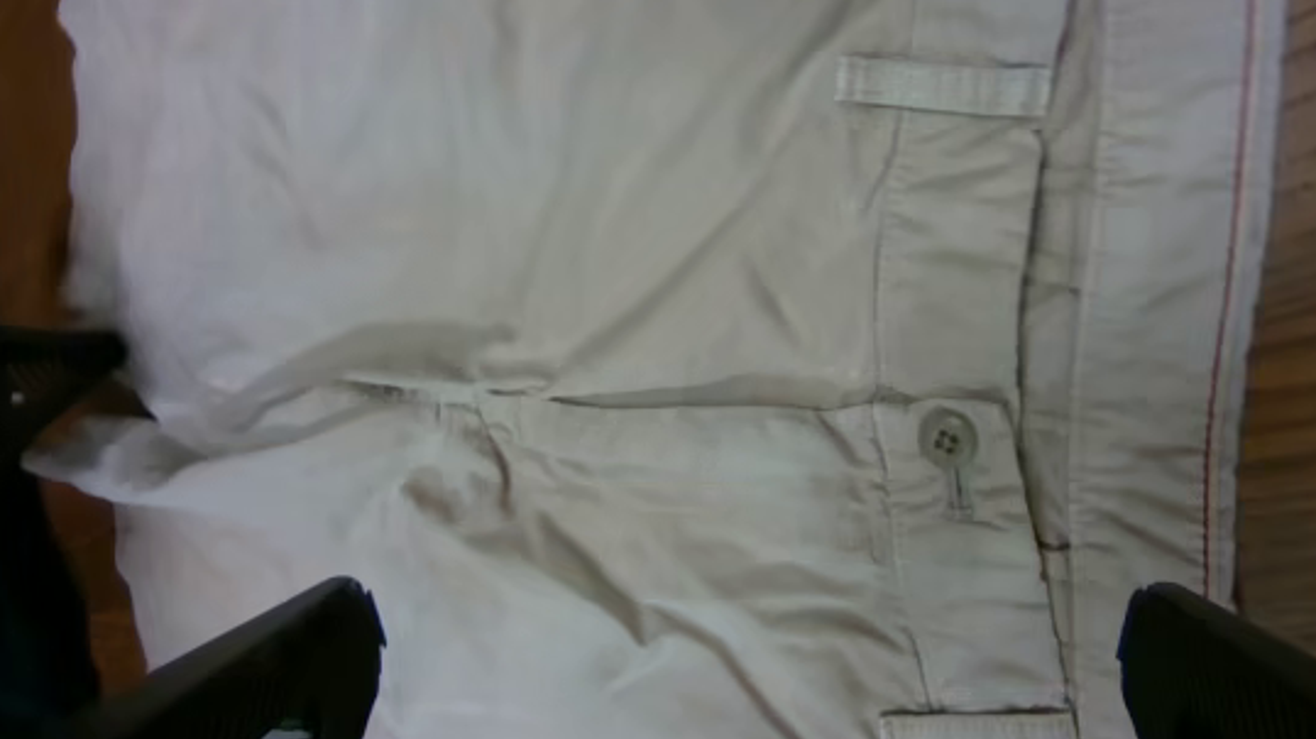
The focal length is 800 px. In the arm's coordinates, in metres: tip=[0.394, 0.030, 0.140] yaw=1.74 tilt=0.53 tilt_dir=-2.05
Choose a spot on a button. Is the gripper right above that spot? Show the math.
Button: at (950, 439)
Going straight down, the gripper lands at: (971, 400)
Offset right in the image ≈ -0.005 m
Offset up in the image ≈ -0.012 m
Image right, in the arm's axes = (cos(yaw), sin(yaw)) = (cos(1.74), sin(1.74)) = (-0.168, 0.986)
Image up, in the arm's axes = (-sin(yaw), cos(yaw)) = (-0.986, -0.168)
Move = offset right × image right + offset up × image up = -0.005 × (-0.168, 0.986) + (-0.012) × (-0.986, -0.168) = (0.013, -0.003) m
New position = tip + move = (0.394, 0.030) + (0.013, -0.003) = (0.407, 0.027) m
Distance to move = √(0.013² + (-0.003)²) = 0.013 m
Lined up (within 0.02 m)? 0.013 < 0.02, so yes
